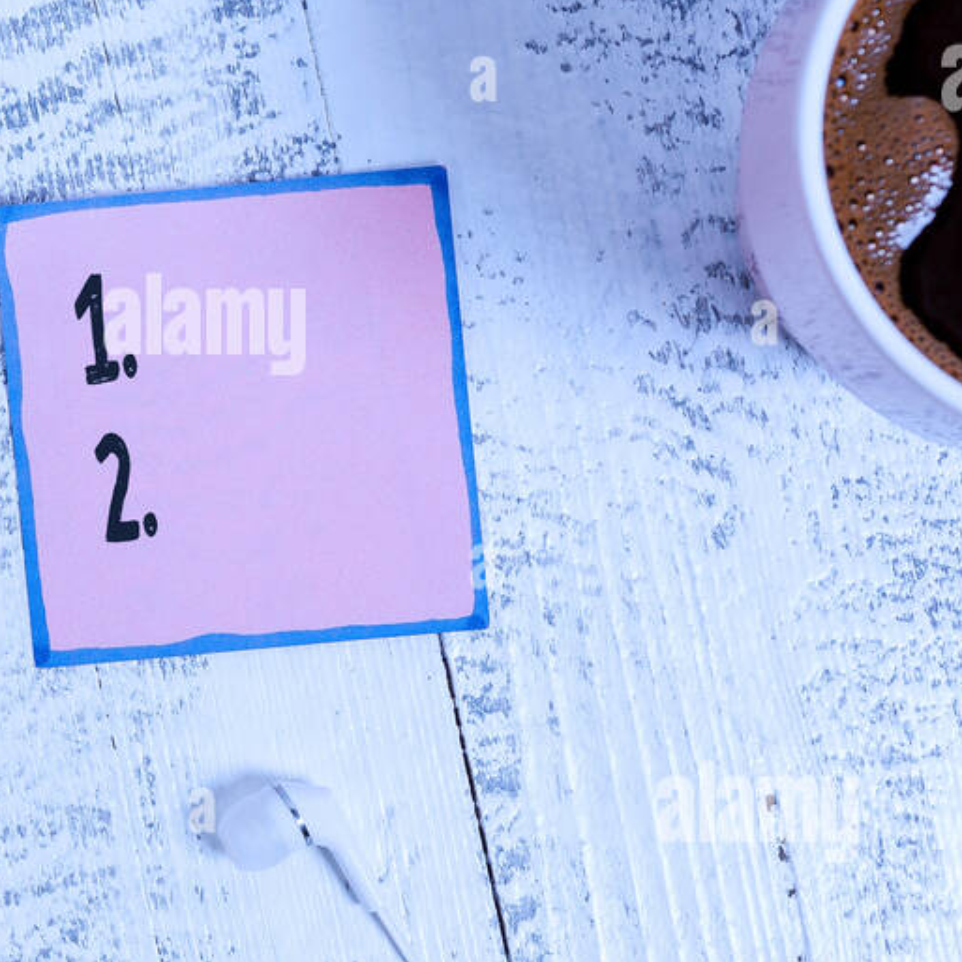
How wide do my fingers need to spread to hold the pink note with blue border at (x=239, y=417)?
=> 7.6 centimetres
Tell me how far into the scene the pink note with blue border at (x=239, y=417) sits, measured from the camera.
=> 37.4 centimetres
